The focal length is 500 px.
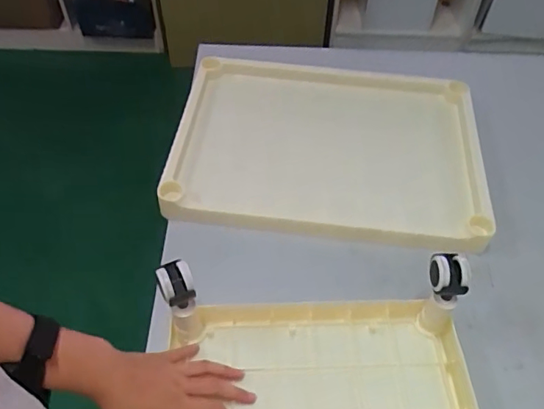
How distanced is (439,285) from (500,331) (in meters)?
0.166

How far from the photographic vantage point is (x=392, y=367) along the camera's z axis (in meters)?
0.585

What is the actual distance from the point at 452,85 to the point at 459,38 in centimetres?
157.3

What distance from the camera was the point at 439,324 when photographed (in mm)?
608

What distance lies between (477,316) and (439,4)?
189.0 cm

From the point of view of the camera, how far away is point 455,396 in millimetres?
564

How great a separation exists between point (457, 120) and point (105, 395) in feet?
2.241

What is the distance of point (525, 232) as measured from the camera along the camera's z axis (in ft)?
2.534

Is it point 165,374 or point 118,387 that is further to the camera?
point 165,374

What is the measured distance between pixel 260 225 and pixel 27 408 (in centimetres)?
45.5

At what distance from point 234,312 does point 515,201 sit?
1.639 ft

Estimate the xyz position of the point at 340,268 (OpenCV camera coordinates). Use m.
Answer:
(0.095, 0.088, 0.694)

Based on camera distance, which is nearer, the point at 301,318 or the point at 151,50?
the point at 301,318

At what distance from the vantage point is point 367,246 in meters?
0.695

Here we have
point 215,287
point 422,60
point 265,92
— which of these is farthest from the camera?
point 422,60

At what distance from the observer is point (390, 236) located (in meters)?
0.696

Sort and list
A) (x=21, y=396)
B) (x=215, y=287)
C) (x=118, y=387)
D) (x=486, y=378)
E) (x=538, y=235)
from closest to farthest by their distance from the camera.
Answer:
(x=21, y=396)
(x=118, y=387)
(x=486, y=378)
(x=215, y=287)
(x=538, y=235)

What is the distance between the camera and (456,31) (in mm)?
2237

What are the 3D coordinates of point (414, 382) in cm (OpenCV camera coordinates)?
(16.3, 20.3, 57.4)

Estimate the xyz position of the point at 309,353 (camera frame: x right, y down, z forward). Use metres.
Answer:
(0.044, 0.177, 0.595)

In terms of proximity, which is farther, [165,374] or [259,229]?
[259,229]

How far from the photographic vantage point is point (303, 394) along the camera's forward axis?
565 millimetres

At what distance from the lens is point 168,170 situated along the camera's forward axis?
75.6 cm
